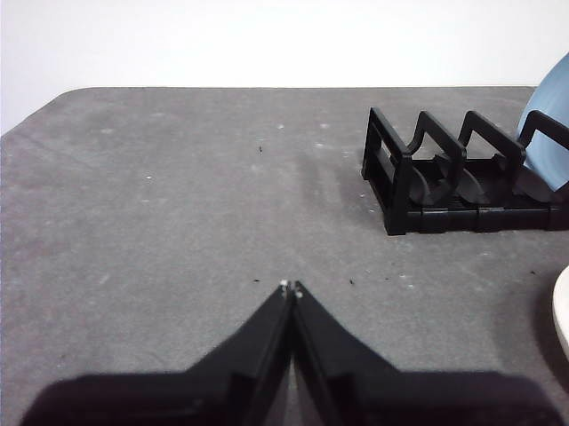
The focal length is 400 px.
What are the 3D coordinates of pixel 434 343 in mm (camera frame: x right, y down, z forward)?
(93, 85, 265)

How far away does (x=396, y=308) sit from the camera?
0.289 m

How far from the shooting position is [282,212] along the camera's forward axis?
0.392m

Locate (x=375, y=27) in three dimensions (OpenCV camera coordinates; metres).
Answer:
(0.147, -0.326, 0.710)

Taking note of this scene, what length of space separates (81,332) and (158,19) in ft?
1.921

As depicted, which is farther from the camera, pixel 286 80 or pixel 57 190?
pixel 286 80

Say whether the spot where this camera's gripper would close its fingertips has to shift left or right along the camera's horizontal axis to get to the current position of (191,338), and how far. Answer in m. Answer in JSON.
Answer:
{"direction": "left", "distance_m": 0.065}

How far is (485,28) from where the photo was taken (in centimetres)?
72.0

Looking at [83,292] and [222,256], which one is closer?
[83,292]

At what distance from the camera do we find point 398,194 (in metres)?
0.347

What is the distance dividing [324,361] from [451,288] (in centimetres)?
25.4

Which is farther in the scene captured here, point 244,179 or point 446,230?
point 244,179

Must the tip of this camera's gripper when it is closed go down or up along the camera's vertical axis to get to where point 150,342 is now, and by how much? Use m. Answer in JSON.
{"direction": "down", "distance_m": 0.056}

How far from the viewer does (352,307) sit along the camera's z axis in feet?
0.950

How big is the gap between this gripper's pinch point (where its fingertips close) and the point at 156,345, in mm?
162

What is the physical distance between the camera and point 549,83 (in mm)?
450

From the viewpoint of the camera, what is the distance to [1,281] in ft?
0.997

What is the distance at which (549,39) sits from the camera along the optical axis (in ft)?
2.412

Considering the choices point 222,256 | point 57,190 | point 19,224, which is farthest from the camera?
point 57,190

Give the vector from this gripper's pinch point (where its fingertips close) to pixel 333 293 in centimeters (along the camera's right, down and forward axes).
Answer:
(3.2, 3.2, 16.8)

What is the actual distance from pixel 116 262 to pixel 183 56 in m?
0.504

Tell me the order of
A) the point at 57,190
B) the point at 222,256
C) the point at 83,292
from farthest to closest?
the point at 57,190
the point at 222,256
the point at 83,292

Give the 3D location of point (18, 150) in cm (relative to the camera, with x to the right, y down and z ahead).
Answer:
(-33.5, -7.8, 49.8)

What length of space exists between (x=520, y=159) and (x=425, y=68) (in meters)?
0.476

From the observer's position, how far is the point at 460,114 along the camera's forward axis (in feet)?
2.081

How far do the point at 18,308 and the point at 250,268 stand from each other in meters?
0.164

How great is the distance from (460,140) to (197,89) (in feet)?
1.569
